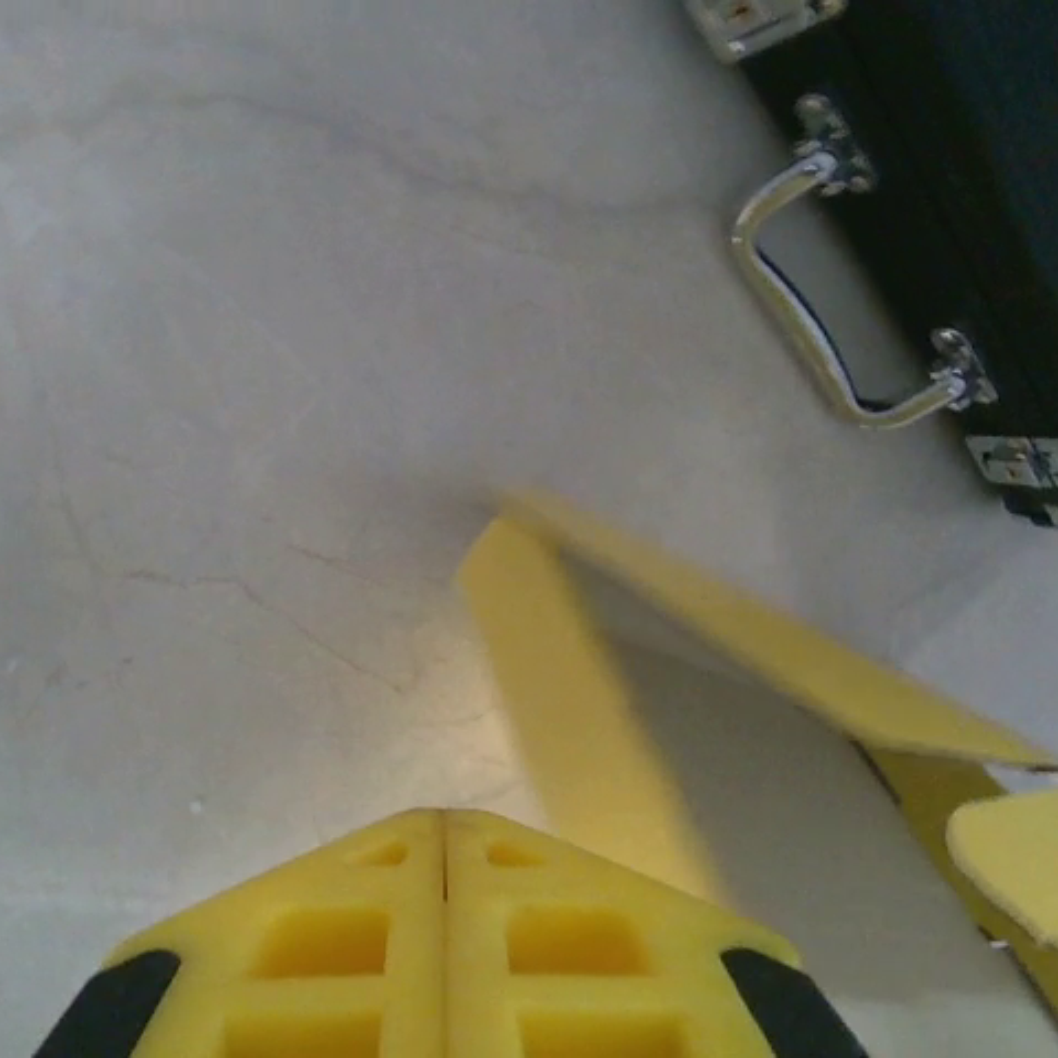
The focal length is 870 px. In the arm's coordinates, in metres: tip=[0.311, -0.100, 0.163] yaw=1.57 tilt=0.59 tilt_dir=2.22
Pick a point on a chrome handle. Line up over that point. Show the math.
Chrome handle: pixel (955, 375)
Where the gripper would land: (176, 617)
Gap right in the image ≈ 0.251 m
Gap up in the image ≈ 0.064 m
Image right, in the arm's axes = (cos(yaw), sin(yaw)) = (cos(1.57), sin(1.57)) = (0.001, 1.000)
Image up, in the arm's axes = (-sin(yaw), cos(yaw)) = (-1.000, 0.001)
Move = gap right × image right + gap up × image up = 0.251 × (0.001, 1.000) + 0.064 × (-1.000, 0.001) = (-0.064, 0.251) m
Goal = tip + move = (0.311, -0.100) + (-0.064, 0.251) = (0.247, 0.151) m
Length of the move = √((-0.064)² + 0.251²) = 0.259 m
Already lined up (within 0.02 m)? 0.259 ≥ 0.02, so no
